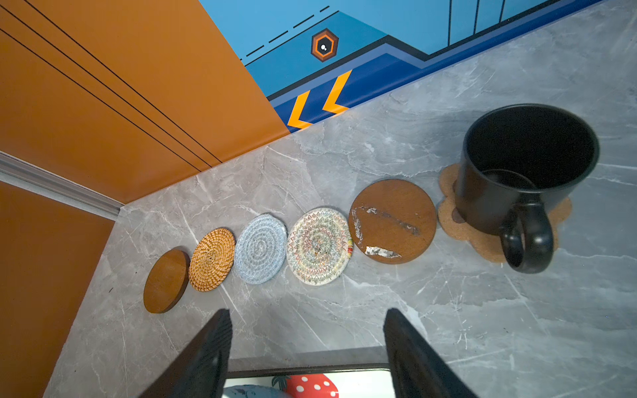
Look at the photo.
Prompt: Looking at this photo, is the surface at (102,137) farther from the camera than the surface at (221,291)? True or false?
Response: True

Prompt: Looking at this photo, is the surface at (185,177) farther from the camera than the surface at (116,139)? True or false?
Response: True

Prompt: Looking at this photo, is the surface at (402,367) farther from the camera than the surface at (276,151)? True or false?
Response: False

